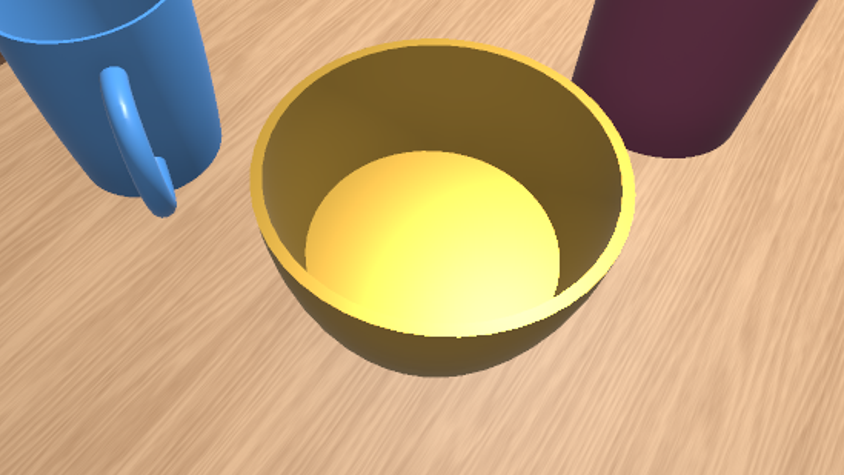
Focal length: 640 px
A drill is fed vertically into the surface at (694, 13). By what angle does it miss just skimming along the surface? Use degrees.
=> 0
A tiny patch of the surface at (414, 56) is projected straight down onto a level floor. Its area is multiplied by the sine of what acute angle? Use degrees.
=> 2
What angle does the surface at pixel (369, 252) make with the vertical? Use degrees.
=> 90
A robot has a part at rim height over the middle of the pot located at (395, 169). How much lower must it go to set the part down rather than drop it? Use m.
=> 0.055
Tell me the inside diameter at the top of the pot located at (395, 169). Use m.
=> 0.125
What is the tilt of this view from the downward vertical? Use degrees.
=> 34
